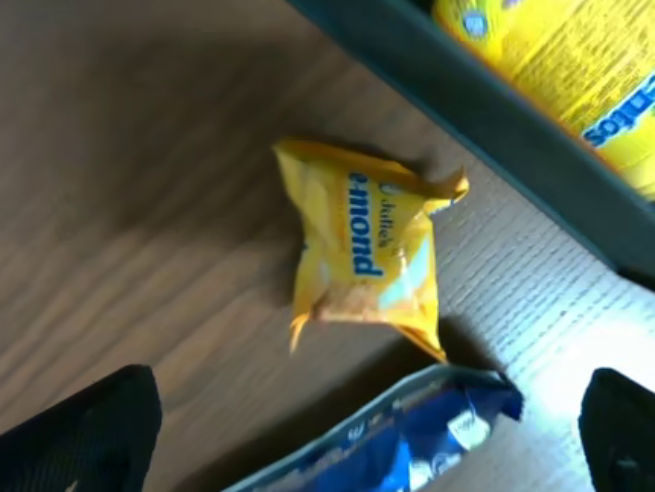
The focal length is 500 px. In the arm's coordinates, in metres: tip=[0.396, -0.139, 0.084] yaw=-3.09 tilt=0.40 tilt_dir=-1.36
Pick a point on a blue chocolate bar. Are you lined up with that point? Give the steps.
Blue chocolate bar: pixel (399, 431)
Going straight down, the gripper lands at: (375, 317)
Gap right in the image ≈ 0.008 m
Gap up in the image ≈ -0.042 m
Image right, in the arm's axes = (cos(yaw), sin(yaw)) = (cos(-3.09), sin(-3.09)) = (-0.999, -0.052)
Image up, in the arm's axes = (-sin(yaw), cos(yaw)) = (0.052, -0.999)
Move = gap right · image right + gap up · image up = 0.008 · (-0.999, -0.052) + (-0.042) · (0.052, -0.999) = (-0.010, 0.042) m
Target = tip + move = (0.396, -0.139) + (-0.010, 0.042) = (0.386, -0.097) m
Length of the move = √((-0.010)² + 0.042²) = 0.043 m
Lined up (within 0.02 m)? 0.043 ≥ 0.02, so no
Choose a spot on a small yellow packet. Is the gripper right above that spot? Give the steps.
Small yellow packet: pixel (363, 249)
Going straight down, the gripper lands at: (375, 317)
Gap right in the image ≈ -0.004 m
Gap up in the image ≈ 0.021 m
Image right, in the arm's axes = (cos(yaw), sin(yaw)) = (cos(-3.09), sin(-3.09)) = (-0.999, -0.052)
Image up, in the arm's axes = (-sin(yaw), cos(yaw)) = (0.052, -0.999)
Move = gap right · image right + gap up · image up = -0.004 · (-0.999, -0.052) + 0.021 · (0.052, -0.999) = (0.005, -0.021) m
Target = tip + move = (0.396, -0.139) + (0.005, -0.021) = (0.401, -0.160) m
Length of the move = √(0.005² + (-0.021)²) = 0.022 m
Lined up (within 0.02 m)? 0.022 ≥ 0.02, so no
